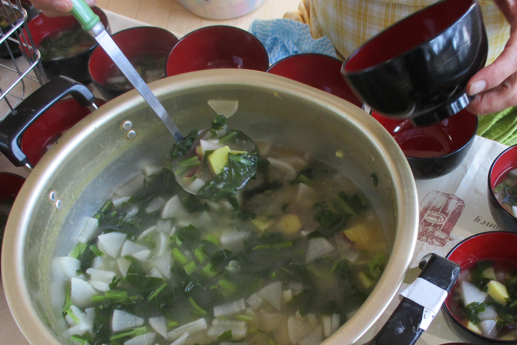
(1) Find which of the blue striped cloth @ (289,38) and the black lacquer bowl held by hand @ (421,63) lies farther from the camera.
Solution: The blue striped cloth
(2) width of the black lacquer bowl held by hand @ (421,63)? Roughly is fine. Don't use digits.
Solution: Eleven centimetres
